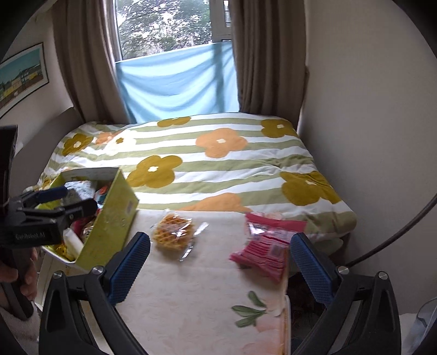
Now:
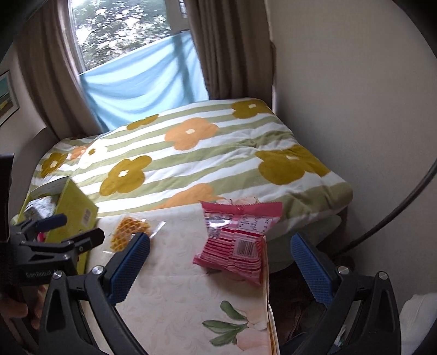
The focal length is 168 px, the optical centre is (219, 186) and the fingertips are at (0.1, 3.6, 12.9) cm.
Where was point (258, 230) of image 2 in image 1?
[287, 240]
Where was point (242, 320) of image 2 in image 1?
[262, 307]
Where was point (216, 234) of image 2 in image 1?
[257, 238]
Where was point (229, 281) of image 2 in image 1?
[256, 276]
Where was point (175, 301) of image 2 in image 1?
[211, 289]
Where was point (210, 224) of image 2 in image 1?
[253, 230]
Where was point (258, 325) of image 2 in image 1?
[274, 311]
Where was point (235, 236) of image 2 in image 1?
[271, 242]
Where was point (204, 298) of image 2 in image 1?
[235, 288]
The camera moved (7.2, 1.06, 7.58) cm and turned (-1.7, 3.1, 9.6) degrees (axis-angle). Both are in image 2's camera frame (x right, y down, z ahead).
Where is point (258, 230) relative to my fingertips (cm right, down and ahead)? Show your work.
Match in image 1: (287, 240)
Lens distortion: too large to triangulate
Estimated depth ≈ 20.6 cm
Right of the camera ≈ 5.1 cm
Down from the camera ≈ 5.7 cm
From the fingertips = (right, down, depth) − fingertips = (5.1, 5.7, 20.6) − (0.1, 3.6, 12.9) = (5.0, 2.1, 7.7) cm
If I closed now, would that point be between the fingertips? no
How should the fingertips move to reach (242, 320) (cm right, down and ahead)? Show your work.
Match in image 1: (262, 307)
Lens distortion: too large to triangulate
Estimated depth ≈ 18.4 cm
Right of the camera ≈ 3.4 cm
Down from the camera ≈ 19.6 cm
From the fingertips = (right, down, depth) − fingertips = (3.4, 19.6, 18.4) − (0.1, 3.6, 12.9) = (3.3, 16.0, 5.5) cm
If I closed now, would that point be between the fingertips? no
